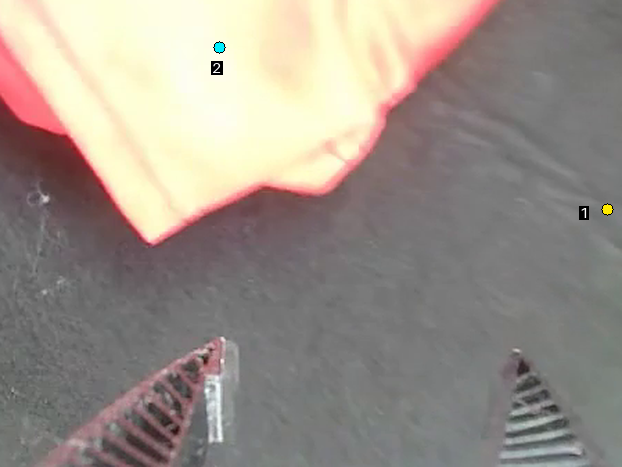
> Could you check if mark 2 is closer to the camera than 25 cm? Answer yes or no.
Yes
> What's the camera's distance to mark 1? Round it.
23 cm
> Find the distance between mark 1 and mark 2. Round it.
14 cm
